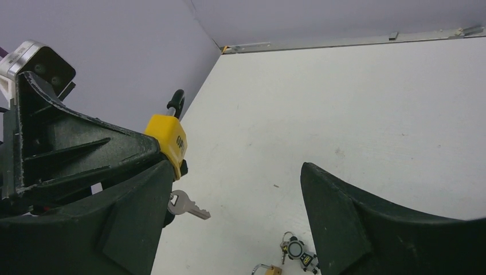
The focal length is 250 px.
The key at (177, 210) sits eight centimetres from the gripper's fingertips.
